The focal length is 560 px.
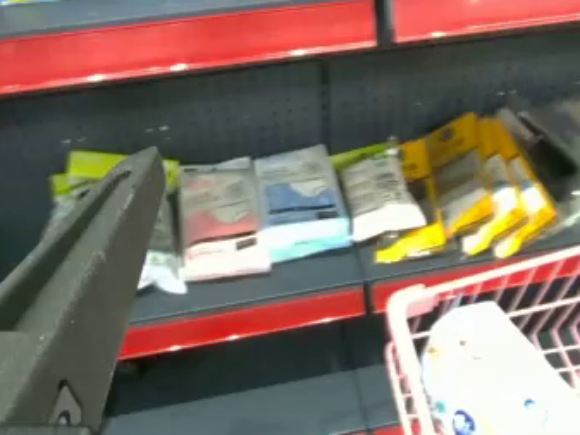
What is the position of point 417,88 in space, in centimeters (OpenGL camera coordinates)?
(19.9, 20.2, -86.0)

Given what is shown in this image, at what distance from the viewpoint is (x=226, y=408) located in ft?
3.515

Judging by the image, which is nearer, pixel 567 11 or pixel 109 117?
pixel 567 11

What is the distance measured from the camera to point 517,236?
729 millimetres

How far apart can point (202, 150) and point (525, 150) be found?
0.507 meters

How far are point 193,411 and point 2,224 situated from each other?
469mm

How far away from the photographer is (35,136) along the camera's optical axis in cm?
87.7

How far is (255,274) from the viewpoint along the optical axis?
30.54 inches

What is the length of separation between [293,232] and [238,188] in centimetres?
11.9

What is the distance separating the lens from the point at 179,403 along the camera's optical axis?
42.72 inches

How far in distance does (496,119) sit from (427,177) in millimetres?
171

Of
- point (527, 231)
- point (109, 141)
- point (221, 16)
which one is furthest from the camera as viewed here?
point (109, 141)

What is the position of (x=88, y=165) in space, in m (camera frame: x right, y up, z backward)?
(-0.292, 0.076, -0.841)

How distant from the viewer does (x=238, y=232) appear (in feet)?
2.545

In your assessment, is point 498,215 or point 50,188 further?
point 50,188

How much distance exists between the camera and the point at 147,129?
34.67 inches

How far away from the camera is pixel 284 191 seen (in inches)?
31.77
